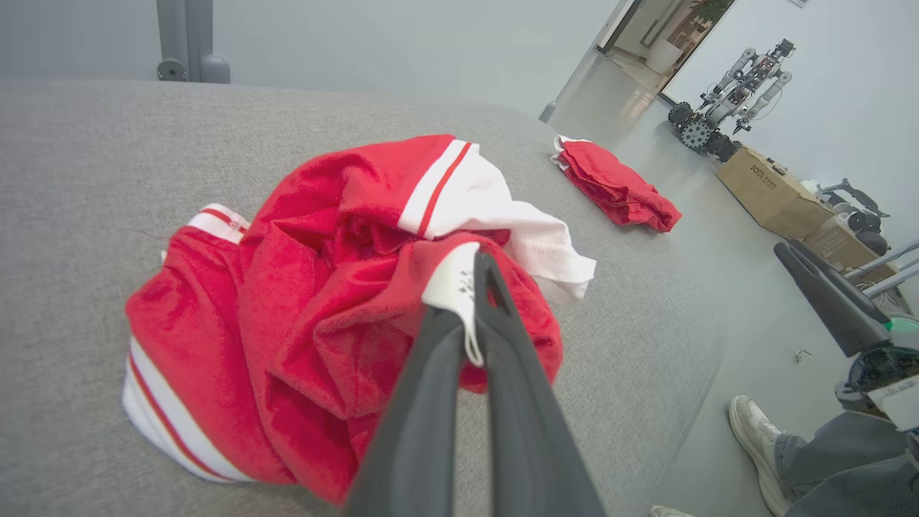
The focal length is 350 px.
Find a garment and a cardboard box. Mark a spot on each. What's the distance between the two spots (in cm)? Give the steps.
Garment: at (611, 184), depth ≈ 42.2 cm
Cardboard box: at (773, 196), depth ≈ 200.0 cm
Offset across the image ≈ 168.5 cm
Depth offset = 200.0 − 42.2 = 157.8 cm
Straight-line distance = √(offset across the image² + depth offset²) = √(168.5² + 157.8²) = 230.9 cm
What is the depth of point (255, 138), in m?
0.25
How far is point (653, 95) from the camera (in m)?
3.46
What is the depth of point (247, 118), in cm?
26.0
